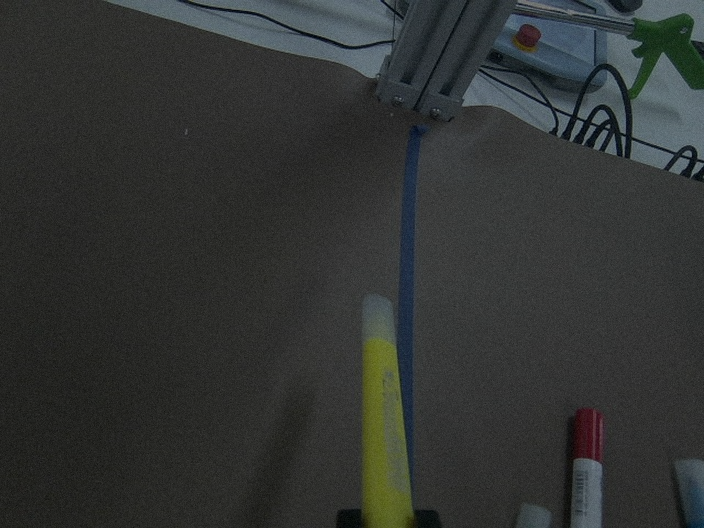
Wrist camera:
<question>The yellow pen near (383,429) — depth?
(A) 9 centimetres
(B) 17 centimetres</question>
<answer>(B)</answer>
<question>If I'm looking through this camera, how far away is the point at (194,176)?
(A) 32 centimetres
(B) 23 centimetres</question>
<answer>(A)</answer>
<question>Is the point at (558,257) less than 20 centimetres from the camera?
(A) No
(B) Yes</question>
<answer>(A)</answer>
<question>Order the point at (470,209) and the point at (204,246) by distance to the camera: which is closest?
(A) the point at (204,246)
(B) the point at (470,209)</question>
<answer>(A)</answer>
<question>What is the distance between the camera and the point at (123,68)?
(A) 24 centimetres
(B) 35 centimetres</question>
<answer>(B)</answer>
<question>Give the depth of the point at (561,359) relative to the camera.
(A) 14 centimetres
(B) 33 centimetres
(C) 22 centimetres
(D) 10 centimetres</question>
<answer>(B)</answer>
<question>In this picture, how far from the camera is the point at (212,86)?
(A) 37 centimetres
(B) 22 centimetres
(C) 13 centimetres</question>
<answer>(A)</answer>
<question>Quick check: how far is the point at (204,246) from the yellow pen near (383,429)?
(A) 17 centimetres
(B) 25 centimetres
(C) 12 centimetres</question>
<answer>(A)</answer>
